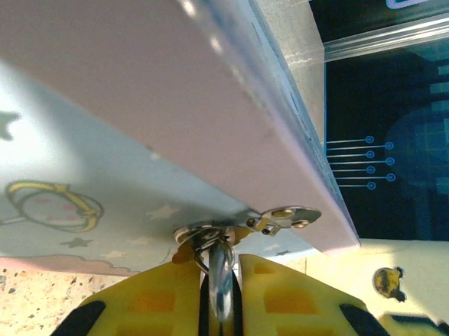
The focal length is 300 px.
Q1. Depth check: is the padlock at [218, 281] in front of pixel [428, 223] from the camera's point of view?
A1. Yes

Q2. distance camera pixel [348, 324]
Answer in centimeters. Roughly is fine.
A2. Around 6cm

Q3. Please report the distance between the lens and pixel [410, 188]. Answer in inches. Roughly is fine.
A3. Around 25in

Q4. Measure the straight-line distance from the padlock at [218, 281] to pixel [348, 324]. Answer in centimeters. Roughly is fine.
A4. Around 3cm

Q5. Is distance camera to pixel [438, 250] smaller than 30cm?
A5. No

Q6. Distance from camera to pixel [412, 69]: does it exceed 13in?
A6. Yes

